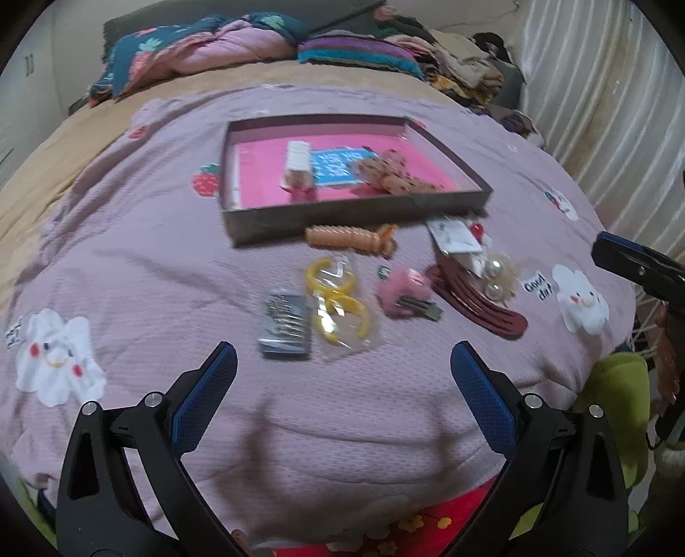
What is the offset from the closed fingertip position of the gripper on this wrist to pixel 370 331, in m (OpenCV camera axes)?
(0.021, 0.007, 0.057)

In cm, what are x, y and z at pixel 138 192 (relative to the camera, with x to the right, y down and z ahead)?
(-25.9, -10.3, 25.1)

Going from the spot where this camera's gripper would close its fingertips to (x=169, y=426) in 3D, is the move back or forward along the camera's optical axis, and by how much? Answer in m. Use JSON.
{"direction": "back", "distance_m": 0.075}

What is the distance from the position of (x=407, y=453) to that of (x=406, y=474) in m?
0.016

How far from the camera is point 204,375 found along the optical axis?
3.18 inches

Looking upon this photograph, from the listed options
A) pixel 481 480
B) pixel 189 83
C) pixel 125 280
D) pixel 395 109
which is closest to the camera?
pixel 481 480

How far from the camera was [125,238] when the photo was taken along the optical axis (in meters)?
0.207

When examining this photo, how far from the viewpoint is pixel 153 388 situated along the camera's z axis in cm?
13.6

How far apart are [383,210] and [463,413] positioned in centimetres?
18.9

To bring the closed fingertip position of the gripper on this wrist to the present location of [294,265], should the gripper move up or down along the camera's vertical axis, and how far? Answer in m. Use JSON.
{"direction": "up", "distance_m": 0.041}

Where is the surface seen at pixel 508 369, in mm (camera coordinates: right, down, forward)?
(139, 80, 178)

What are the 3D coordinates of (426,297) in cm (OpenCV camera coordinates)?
(6.3, 1.8, 18.9)

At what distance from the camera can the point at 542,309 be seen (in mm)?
221

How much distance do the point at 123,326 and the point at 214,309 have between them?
8.5 centimetres

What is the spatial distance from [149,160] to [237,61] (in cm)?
102.2

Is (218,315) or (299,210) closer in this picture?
(218,315)

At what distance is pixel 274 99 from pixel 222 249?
438mm

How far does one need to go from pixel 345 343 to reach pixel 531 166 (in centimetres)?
61.0

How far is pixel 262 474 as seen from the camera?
0.117 m

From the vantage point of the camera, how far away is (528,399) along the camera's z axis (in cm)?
6.3

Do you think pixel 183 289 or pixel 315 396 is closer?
pixel 315 396

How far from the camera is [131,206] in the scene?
237 millimetres

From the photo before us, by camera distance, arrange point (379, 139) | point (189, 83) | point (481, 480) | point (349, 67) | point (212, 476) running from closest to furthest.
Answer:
point (212, 476) < point (481, 480) < point (379, 139) < point (189, 83) < point (349, 67)

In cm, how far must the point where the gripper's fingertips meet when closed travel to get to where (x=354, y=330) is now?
5.6

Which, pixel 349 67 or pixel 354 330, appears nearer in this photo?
pixel 354 330

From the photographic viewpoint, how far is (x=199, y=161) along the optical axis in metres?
0.295

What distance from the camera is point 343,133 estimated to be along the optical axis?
1.279ft
